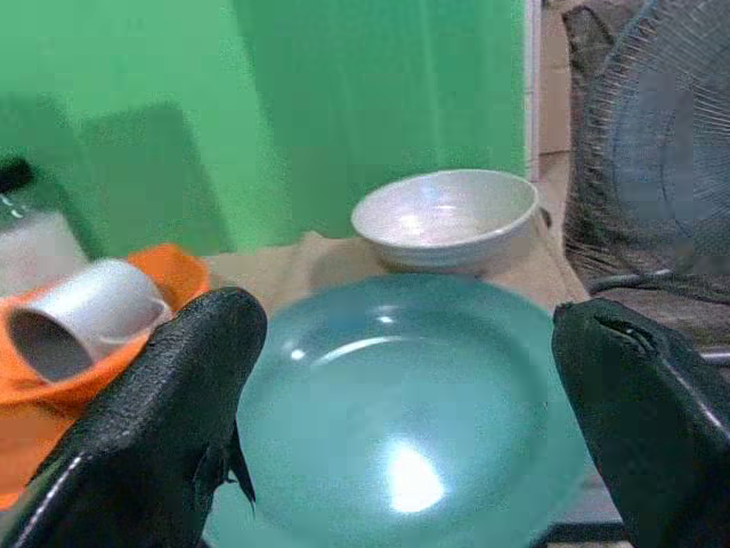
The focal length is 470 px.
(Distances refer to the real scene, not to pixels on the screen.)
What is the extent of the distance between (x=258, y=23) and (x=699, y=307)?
69.6 centimetres

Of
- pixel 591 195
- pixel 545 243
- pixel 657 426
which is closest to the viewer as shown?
pixel 657 426

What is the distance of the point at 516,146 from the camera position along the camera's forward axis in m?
0.432

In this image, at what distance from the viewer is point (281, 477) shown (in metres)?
0.240

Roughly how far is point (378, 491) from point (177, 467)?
0.182 m

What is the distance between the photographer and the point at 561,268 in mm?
366

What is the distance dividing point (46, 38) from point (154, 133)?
0.392ft

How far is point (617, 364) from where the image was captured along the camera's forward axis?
0.076 metres

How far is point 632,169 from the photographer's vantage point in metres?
0.628

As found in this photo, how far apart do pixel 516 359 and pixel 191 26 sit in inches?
15.36

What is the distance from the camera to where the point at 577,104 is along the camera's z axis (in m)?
0.719

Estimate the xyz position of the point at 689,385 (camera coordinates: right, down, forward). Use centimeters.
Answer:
(4.4, 1.5, 6.3)

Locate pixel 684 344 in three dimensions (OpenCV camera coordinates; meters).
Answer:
(0.049, 0.011, 0.072)

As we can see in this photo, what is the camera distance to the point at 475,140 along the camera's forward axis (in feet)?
1.417

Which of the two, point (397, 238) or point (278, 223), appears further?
point (278, 223)

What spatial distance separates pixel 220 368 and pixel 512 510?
167 mm

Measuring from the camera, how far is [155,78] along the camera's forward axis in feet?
1.428

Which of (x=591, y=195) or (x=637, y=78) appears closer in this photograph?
(x=637, y=78)

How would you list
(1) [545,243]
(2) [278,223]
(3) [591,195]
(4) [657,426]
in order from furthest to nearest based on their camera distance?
(3) [591,195], (2) [278,223], (1) [545,243], (4) [657,426]

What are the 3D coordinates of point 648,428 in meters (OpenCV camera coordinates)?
(0.042, 0.023, 0.069)

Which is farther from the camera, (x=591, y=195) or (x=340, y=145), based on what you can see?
(x=591, y=195)

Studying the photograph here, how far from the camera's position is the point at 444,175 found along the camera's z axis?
434mm

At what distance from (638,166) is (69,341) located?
2.195ft
